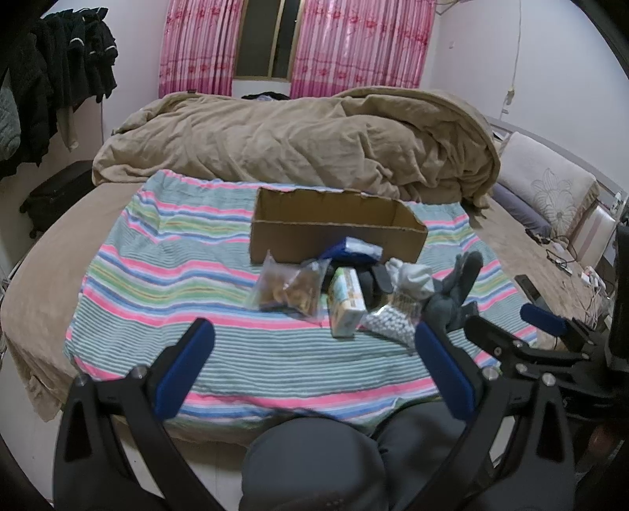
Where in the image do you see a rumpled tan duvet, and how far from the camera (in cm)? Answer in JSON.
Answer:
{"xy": [315, 133], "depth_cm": 53.4}

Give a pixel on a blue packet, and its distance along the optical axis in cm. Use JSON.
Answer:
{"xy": [354, 249], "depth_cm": 26.3}

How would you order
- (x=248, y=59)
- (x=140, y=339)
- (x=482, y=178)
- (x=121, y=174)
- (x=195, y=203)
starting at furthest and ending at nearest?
(x=248, y=59)
(x=482, y=178)
(x=121, y=174)
(x=195, y=203)
(x=140, y=339)

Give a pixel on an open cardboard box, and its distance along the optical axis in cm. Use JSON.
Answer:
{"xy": [338, 225], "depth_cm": 30.7}

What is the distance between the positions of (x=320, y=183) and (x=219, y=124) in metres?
0.342

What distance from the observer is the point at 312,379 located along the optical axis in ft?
0.708

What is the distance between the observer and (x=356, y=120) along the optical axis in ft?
1.804

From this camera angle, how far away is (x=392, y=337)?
25.6 cm

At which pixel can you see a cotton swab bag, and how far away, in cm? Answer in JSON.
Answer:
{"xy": [389, 320], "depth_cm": 25.4}

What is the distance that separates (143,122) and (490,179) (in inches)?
43.77

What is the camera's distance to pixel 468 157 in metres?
0.527

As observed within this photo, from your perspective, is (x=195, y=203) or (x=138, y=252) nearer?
(x=138, y=252)

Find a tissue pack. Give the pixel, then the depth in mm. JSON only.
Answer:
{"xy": [346, 305], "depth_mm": 227}

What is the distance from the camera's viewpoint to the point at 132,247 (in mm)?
303

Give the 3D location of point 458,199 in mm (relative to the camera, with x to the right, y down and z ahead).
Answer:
(490, -186, 696)

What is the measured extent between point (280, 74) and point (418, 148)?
100.70 inches

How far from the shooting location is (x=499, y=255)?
56.7 centimetres

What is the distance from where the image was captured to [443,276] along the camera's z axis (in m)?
0.373

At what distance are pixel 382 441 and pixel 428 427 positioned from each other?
1.95 inches

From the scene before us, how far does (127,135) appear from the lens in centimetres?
50.2

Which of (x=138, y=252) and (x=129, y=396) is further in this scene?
(x=138, y=252)

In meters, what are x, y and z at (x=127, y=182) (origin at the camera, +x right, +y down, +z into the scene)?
(-0.537, -0.207, 0.524)

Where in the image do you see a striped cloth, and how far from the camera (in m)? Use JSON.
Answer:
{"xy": [197, 274], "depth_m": 0.283}
